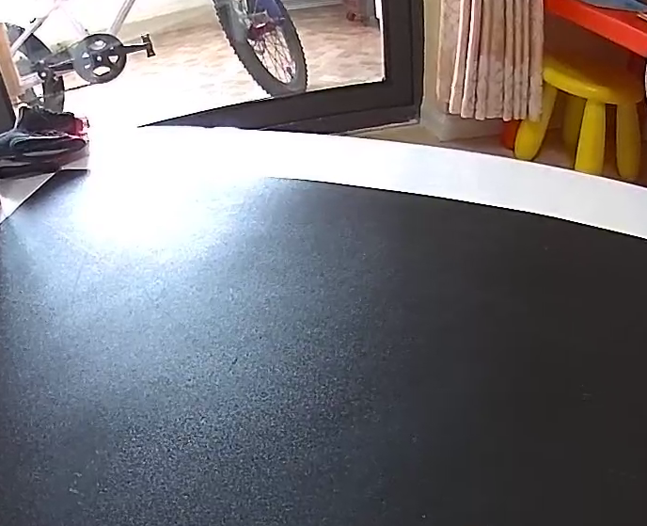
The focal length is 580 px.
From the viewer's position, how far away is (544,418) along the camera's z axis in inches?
11.50

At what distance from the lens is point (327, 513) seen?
0.252 metres

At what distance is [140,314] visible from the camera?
37.1 cm

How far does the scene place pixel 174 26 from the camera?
162.7 centimetres

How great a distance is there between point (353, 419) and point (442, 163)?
298 mm

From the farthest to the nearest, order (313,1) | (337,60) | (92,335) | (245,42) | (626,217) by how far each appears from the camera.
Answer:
(313,1) → (337,60) → (245,42) → (626,217) → (92,335)

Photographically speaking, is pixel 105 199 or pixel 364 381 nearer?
pixel 364 381

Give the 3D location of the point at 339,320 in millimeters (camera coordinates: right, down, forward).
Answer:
(10, 35, 358)

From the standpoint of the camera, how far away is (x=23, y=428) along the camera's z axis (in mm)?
295

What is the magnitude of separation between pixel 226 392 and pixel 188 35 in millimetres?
1591

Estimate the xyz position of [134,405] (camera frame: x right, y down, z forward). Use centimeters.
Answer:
(-10.6, 7.9, 30.8)

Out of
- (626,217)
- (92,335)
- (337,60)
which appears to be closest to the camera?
(92,335)

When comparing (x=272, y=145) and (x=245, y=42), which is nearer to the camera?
(x=272, y=145)

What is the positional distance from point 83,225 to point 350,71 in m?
1.682

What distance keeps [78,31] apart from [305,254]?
145.1cm

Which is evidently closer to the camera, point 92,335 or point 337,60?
point 92,335

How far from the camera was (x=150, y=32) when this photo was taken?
1.611 meters

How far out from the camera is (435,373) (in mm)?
321

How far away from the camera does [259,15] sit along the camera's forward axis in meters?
1.664

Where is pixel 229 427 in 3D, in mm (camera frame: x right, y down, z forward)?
(-49, 86, 294)

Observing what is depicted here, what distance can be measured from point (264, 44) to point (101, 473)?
1.622 metres

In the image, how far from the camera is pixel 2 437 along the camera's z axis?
11.40 inches

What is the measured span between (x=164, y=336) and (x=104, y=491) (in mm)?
115
